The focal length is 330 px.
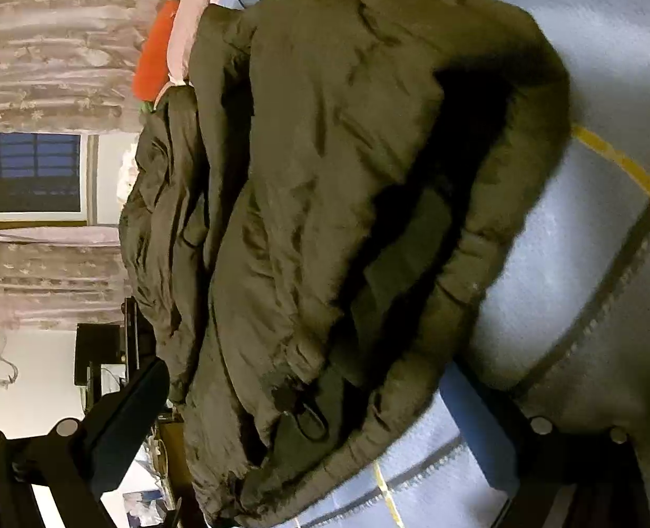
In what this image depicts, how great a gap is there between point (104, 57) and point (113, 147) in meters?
0.498

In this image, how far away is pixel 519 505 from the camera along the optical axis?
0.042 m

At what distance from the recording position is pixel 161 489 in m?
1.179

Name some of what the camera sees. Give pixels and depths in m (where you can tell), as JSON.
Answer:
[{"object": "dark barred window", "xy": [12, 173]}, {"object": "bedspread", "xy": [626, 81]}, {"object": "red-orange cushion", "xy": [154, 60], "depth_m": 1.055}]

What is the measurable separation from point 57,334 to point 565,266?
2.695 meters

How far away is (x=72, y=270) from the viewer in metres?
1.475

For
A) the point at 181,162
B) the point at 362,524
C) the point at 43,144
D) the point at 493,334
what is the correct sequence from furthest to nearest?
the point at 43,144 > the point at 181,162 > the point at 362,524 > the point at 493,334

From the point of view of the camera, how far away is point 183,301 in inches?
13.00

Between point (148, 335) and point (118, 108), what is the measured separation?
1393 mm

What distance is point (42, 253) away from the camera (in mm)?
1348

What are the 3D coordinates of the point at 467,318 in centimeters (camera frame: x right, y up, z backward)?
(4.5, -1.7, -9.5)

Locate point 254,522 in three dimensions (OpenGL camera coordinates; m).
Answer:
(-0.067, -0.262, -0.247)

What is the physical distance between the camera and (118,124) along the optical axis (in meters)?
1.237

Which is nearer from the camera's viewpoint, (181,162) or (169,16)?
(181,162)

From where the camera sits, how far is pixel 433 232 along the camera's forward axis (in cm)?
9.0

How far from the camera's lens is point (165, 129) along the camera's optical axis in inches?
12.18

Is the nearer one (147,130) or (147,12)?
(147,130)

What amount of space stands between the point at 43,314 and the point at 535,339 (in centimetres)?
258.0
